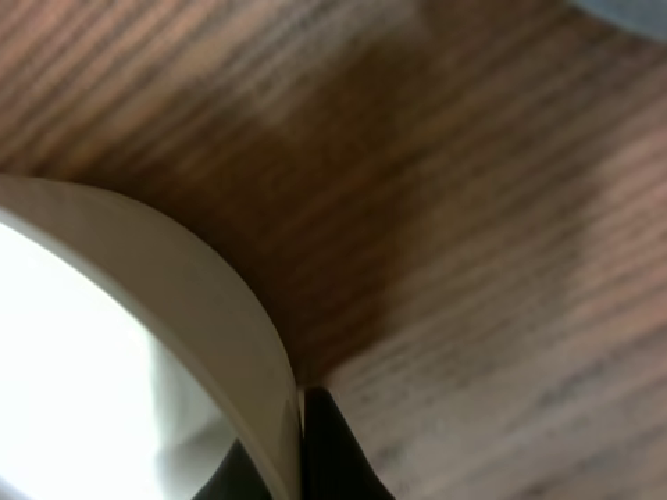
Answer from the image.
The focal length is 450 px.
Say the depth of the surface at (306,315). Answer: 9.9 centimetres
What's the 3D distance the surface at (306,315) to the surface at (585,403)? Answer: 6.2 centimetres
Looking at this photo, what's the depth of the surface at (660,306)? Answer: 9.3 centimetres
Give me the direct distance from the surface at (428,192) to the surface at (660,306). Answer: 5.0 centimetres
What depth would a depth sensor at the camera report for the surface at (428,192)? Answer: 8.9 centimetres
